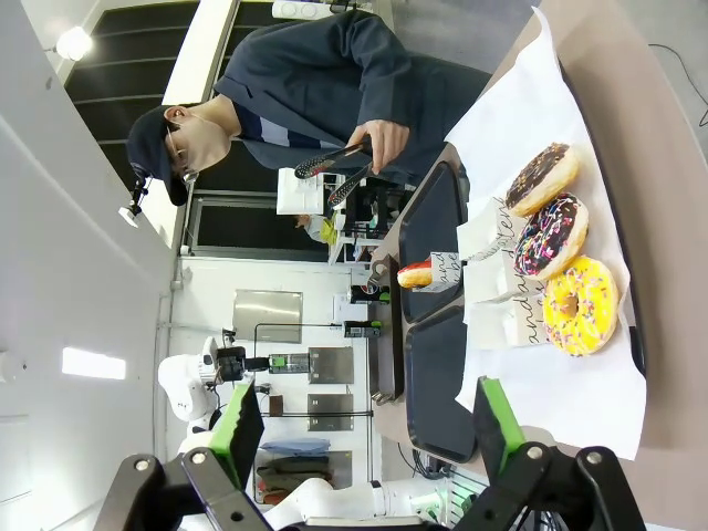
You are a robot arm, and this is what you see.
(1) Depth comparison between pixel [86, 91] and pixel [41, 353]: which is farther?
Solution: pixel [86, 91]
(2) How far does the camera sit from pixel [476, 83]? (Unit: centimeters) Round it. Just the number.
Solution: 78
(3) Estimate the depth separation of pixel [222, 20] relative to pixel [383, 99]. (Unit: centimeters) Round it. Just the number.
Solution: 297
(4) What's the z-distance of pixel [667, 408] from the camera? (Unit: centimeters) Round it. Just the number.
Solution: 25
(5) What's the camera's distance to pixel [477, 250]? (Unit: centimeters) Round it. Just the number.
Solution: 49
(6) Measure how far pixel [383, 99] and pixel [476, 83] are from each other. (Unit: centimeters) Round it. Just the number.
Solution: 27
